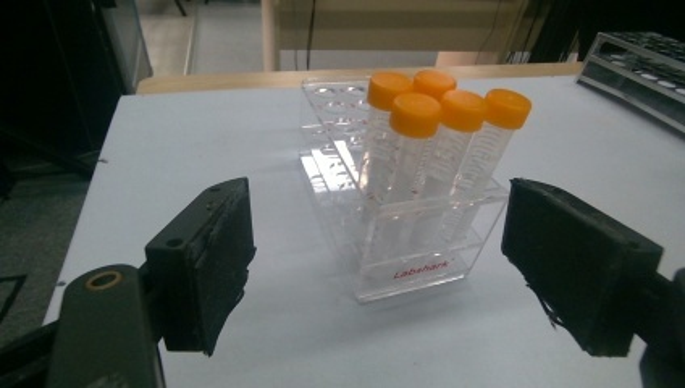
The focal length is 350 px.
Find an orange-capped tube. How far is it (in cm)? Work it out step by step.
Location: (433, 83)
Endpoints: (414, 76), (452, 90)
Size in the image = sqrt((452 - 414)^2 + (90 - 76)^2) = 40 px
Physical size: about 1.9 cm
Distance from the camera = focal length * physical size / size in the image = 350 * 1.9 / 40 = 16.6 cm
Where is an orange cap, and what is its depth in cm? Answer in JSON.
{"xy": [509, 107], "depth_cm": 15.5}
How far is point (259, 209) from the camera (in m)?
0.263
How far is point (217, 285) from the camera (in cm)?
7.4
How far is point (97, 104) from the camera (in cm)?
119.1
